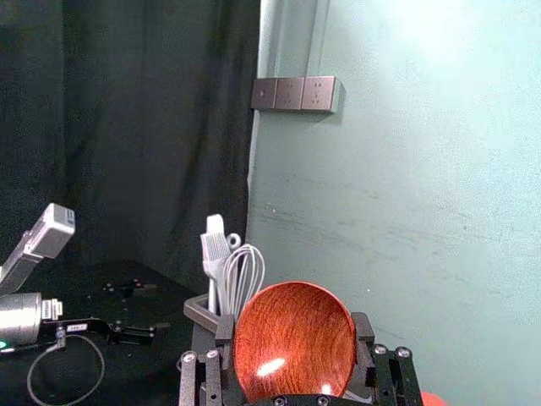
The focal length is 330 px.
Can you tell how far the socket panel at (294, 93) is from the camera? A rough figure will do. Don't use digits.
eighty-nine centimetres

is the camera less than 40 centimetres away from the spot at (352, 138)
nope

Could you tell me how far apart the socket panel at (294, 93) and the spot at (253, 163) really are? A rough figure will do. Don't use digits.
twenty-five centimetres

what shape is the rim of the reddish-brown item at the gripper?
Round, slightly oval from this angle

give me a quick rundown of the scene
A reddish-brown bowl-like item sits at the black gripper at the bottom of the view, with a grey holder of pale utensils, including a whisk, just behind it. Part of a silver robot arm is on the left in front of a black curtain. The right side is a scuffed pale green wall with a row of sockets mounted on it.

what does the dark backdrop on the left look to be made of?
Black fabric

